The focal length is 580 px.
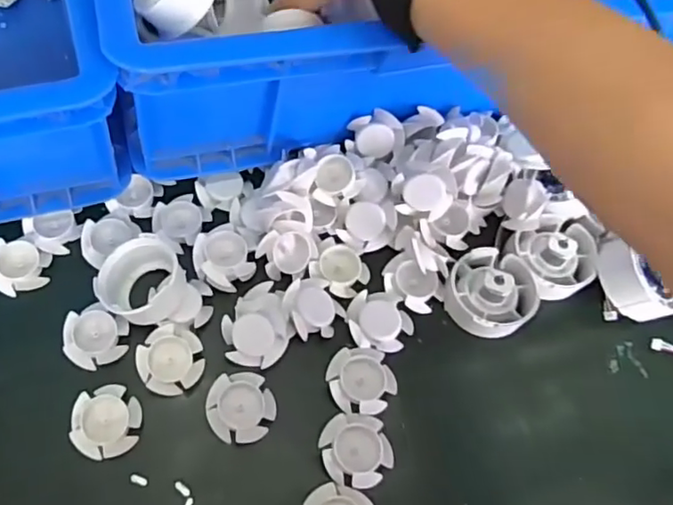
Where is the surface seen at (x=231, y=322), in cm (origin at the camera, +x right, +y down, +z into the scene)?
(-6.7, 4.4, 36.4)

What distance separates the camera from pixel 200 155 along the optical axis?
38.7cm

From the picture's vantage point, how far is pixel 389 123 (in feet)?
1.366

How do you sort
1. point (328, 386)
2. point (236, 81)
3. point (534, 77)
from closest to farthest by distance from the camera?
point (534, 77) → point (236, 81) → point (328, 386)

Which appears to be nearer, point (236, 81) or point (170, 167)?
point (236, 81)

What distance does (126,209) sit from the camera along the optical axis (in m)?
0.388

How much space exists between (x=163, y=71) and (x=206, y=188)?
114 mm

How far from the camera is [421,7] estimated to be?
11.02 inches

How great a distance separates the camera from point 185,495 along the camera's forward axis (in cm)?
33.2

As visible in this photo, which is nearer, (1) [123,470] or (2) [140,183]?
(1) [123,470]

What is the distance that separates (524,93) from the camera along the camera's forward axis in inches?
10.35

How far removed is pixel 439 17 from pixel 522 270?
195 mm

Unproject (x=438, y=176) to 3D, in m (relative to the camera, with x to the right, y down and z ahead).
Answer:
(0.064, -0.050, 0.395)

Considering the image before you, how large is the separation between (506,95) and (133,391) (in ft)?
0.867

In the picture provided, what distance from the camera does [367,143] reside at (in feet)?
1.381

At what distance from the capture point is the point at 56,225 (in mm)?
372

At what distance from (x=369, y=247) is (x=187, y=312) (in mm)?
133

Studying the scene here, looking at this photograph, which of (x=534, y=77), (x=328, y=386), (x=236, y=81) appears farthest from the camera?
(x=328, y=386)

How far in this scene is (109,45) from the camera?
292 mm

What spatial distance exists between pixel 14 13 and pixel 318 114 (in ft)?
0.913

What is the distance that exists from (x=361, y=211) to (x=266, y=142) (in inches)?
3.19

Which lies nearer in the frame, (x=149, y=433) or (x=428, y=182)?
(x=149, y=433)

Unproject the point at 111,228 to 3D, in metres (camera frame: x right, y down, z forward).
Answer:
(-0.155, -0.016, 0.381)
